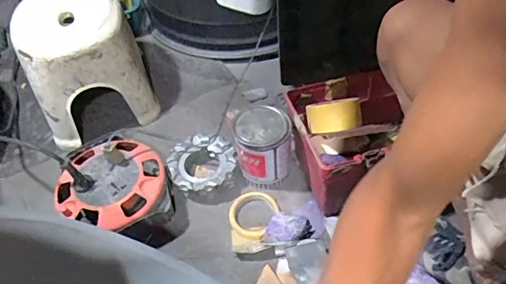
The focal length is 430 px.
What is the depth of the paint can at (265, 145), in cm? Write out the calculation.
Opposite edges: (261, 105), (261, 186)
True size ~ 15.0 cm
Size in pixels = 186 - 105 = 81 px
Depth = focal length * true size / size in pixels = 430 * 15.0 / 81 = 79.6 cm
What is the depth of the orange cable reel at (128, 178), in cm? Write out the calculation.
Opposite edges: (54, 188), (171, 188)
True size ~ 22.4 cm
Size in pixels = 171 - 54 = 117 px
Depth = focal length * true size / size in pixels = 430 * 22.4 / 117 = 82.3 cm
